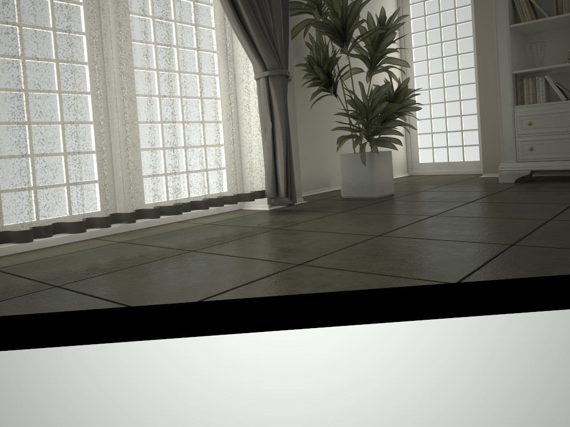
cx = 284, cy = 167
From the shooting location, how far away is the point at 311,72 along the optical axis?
12.9 ft

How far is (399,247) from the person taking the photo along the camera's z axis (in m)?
1.99

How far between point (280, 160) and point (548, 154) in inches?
92.2

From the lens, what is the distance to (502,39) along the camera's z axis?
418 cm

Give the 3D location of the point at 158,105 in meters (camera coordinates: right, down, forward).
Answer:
(-0.71, -0.35, 2.78)

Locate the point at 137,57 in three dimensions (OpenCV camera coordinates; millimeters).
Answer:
(-810, -603, 2703)

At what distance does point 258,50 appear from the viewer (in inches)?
124

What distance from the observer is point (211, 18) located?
305 centimetres

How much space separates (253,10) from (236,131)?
0.78m

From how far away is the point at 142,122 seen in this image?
107 inches

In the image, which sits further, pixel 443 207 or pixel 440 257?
pixel 443 207

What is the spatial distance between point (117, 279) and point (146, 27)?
4.89 feet

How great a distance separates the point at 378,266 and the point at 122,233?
1.76 meters

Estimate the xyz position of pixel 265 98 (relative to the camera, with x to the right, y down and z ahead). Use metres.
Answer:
(-0.13, -0.45, 3.22)

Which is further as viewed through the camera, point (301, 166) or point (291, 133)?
point (301, 166)

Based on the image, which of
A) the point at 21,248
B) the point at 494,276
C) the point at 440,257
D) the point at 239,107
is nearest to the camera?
the point at 494,276

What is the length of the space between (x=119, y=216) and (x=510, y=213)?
208 centimetres

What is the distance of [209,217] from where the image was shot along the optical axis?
3365mm

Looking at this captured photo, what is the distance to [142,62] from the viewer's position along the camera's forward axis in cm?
268

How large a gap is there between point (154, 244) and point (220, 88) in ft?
3.82

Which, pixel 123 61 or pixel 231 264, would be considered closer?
pixel 231 264

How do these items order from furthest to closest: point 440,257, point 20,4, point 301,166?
1. point 301,166
2. point 20,4
3. point 440,257

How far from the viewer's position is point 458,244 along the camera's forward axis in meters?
1.96
